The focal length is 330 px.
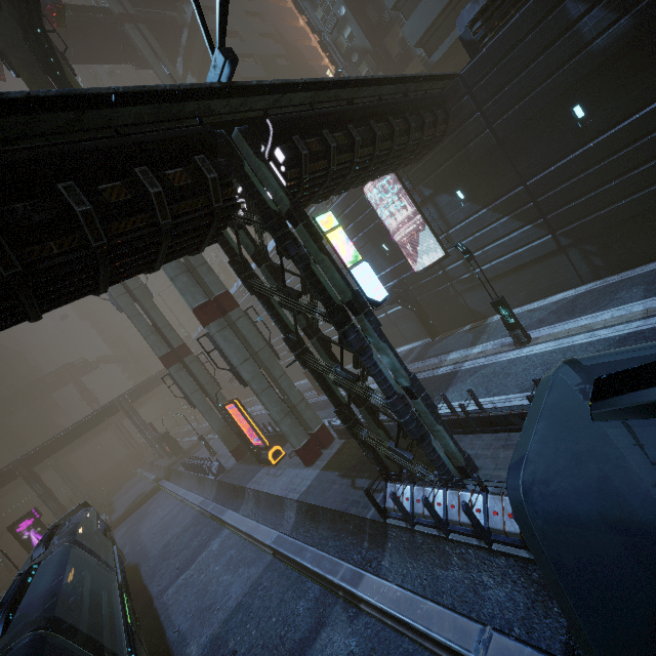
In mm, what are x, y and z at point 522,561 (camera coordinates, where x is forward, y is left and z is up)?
(7184, -4254, -5107)

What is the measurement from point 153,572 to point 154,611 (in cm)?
471

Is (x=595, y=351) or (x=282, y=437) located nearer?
(x=595, y=351)

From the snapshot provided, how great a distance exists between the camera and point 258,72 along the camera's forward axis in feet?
127

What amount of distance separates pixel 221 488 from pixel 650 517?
25405 mm

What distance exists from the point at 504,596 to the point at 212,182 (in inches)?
447

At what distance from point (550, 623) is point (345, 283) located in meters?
8.61

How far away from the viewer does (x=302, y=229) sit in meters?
9.00

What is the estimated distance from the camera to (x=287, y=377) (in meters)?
18.1

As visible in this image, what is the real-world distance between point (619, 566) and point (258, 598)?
13.5 metres

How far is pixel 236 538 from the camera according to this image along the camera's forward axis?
703 inches

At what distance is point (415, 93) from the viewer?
48.2 feet

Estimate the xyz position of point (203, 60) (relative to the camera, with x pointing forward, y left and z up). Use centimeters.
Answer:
(3947, 1499, 3213)

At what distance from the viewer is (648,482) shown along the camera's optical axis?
22.7 ft

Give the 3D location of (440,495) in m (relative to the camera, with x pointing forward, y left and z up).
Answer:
(9.20, -3.15, -4.70)

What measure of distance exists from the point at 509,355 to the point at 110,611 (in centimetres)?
2036

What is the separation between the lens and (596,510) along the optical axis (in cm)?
350

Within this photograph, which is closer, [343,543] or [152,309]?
[343,543]

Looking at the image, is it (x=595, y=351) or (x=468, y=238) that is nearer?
(x=595, y=351)

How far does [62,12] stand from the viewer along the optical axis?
24.5 metres

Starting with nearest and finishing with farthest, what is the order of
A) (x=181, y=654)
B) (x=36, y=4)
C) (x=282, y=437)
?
(x=181, y=654) < (x=36, y=4) < (x=282, y=437)

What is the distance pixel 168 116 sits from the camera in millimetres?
7008

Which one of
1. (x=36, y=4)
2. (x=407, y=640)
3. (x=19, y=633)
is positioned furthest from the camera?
(x=36, y=4)
